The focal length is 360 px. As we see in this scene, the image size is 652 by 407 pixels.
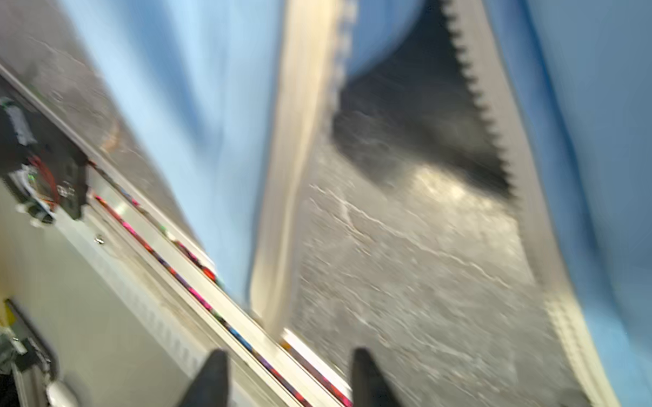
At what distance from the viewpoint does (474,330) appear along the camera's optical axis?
6.35 inches

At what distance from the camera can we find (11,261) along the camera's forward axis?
48.9 centimetres

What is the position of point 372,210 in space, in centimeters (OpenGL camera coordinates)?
(1.9, -0.2, -16.4)

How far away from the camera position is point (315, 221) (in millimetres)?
182

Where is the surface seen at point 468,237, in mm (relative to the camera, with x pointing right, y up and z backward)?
(53, -11, -147)

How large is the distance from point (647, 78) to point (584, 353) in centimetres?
9.0

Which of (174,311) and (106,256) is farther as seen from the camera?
(106,256)

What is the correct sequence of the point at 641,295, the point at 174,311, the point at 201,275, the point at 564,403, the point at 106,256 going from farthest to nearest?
the point at 106,256 > the point at 174,311 > the point at 201,275 > the point at 564,403 > the point at 641,295

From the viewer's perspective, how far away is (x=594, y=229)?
0.12 metres

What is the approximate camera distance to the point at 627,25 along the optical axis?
98mm

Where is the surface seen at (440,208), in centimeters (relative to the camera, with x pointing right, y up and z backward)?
(4.3, -0.1, -14.8)

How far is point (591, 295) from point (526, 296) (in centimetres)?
1.9

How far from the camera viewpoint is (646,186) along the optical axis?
0.11m

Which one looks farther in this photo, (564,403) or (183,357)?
(183,357)

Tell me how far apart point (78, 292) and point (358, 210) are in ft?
1.22

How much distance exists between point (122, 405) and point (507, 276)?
45.6cm

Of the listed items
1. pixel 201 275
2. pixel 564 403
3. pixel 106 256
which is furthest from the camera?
pixel 106 256

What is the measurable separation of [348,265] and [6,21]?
0.35 meters

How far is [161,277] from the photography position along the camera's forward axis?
0.937ft

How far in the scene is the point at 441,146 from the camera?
0.454 feet

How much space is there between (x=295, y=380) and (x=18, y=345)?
0.68 meters

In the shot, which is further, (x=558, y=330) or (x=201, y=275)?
(x=201, y=275)

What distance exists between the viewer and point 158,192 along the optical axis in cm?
24.3
